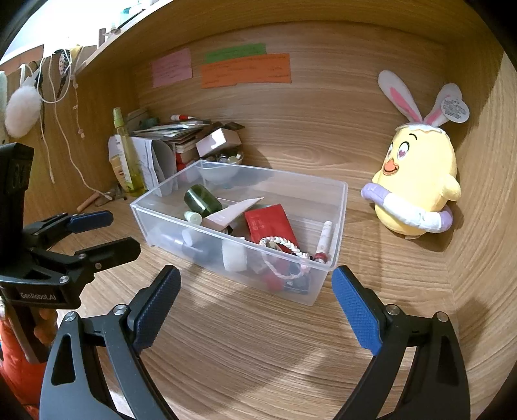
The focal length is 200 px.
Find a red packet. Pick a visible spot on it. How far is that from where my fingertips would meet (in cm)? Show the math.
Where the fingertips would meet: at (256, 269), depth ~ 12.9 cm
Red packet: at (270, 220), depth ~ 27.3 cm
Forward = object depth - fingertip depth = 27.3 - 12.9 = 14.4 cm
Right of the fingertips ~ 2.0 cm
Down from the fingertips ~ -2.8 cm
Distance = sqrt(forward**2 + right**2 + down**2) = sqrt(14.4**2 + 2.0**2 + (-2.8)**2) = 14.8 cm
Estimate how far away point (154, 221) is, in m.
0.230
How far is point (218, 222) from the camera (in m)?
0.265
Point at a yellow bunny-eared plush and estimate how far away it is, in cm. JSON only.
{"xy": [419, 165], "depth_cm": 18.7}
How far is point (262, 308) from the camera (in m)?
0.195
